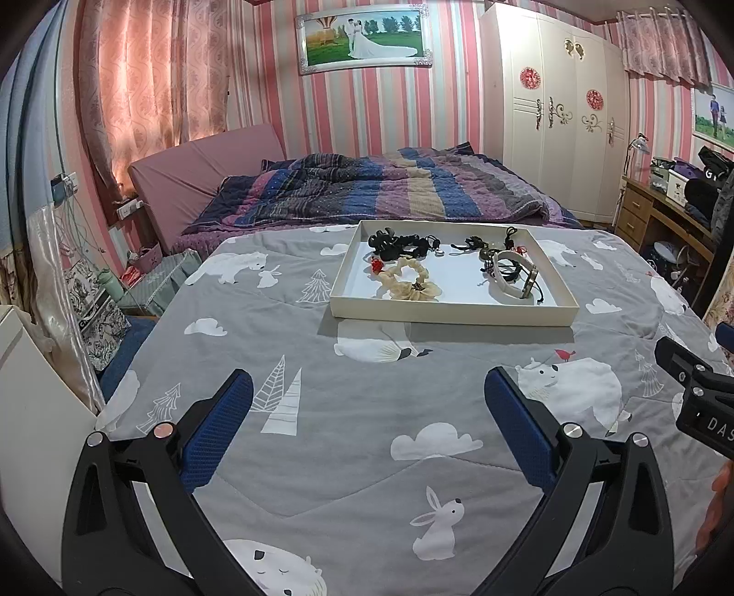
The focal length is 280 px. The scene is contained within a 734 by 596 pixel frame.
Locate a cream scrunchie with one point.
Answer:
[411,284]

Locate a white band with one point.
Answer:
(501, 282)

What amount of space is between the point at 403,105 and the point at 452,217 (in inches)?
78.09

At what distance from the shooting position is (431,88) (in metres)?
2.266

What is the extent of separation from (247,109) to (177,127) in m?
1.140

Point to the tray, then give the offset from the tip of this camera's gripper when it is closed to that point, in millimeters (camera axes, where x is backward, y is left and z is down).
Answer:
(452,315), offset (-196, -102, -7)

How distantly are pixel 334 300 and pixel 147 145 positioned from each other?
5.398 feet

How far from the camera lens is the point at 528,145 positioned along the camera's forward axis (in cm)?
197.9

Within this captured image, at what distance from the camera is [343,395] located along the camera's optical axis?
0.873ft

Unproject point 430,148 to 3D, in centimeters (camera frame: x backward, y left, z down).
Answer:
(-258.1, -64.6, -147.1)

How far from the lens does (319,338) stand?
331 millimetres

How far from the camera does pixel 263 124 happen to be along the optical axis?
2.486 metres

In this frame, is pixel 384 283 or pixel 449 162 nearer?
pixel 384 283

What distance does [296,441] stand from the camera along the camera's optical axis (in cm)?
22.5

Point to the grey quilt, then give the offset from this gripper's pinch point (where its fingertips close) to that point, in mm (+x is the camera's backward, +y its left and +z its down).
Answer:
(321, 440), offset (-96, 40, 97)

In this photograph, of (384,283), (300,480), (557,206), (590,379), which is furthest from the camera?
(557,206)

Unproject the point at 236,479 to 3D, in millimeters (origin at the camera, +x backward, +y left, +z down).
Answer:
(-190, 114, 164)

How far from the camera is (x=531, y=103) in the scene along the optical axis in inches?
68.80

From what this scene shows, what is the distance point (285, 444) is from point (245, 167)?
7.666ft

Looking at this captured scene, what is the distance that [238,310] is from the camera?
1.251 ft
